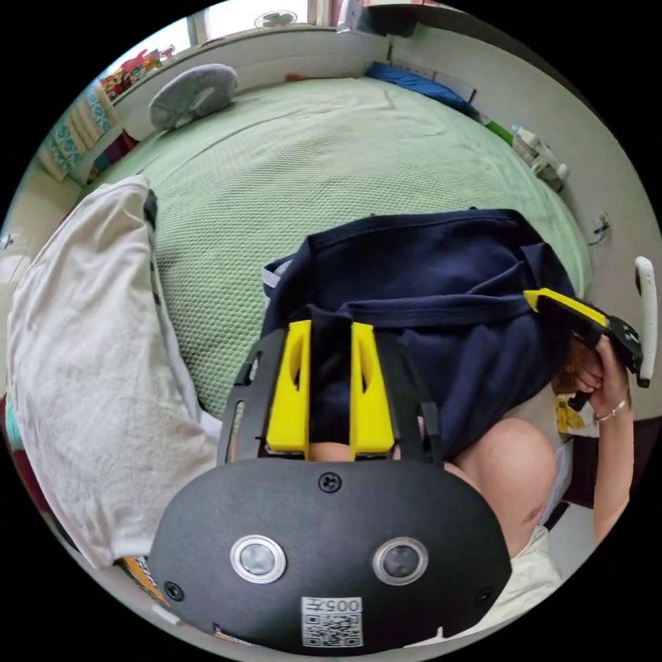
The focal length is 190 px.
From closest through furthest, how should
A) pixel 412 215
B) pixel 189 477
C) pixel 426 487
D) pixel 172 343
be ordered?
pixel 426 487, pixel 189 477, pixel 172 343, pixel 412 215

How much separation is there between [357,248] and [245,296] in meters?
0.134

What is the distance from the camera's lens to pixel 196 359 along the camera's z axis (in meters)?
0.194

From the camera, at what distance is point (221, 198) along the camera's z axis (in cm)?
22.5

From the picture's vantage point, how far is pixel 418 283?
0.194 m

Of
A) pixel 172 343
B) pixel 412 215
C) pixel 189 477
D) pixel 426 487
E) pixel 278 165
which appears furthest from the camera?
pixel 278 165

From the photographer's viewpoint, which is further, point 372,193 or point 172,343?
point 372,193

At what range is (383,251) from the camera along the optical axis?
19.6cm

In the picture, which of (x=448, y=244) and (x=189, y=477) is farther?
(x=448, y=244)

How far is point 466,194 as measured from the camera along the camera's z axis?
0.234 meters

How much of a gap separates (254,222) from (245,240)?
1.22 inches

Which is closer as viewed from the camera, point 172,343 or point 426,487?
point 426,487

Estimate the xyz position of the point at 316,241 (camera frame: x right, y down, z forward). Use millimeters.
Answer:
(-18, -96, 182)

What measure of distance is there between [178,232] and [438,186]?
42.0cm

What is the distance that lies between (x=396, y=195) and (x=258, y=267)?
0.221 m

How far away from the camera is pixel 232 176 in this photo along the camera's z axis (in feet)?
0.768

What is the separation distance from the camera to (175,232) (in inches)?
8.39

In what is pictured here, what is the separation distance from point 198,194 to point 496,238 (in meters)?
0.480

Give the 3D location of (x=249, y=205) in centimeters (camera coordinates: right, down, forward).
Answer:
(-12.1, -18.7, 22.5)

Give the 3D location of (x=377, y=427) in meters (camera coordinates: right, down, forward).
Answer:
(0.017, 0.035, 0.068)

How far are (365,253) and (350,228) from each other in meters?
0.030

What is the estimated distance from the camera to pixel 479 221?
195mm

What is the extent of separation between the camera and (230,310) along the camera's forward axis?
20.1 centimetres
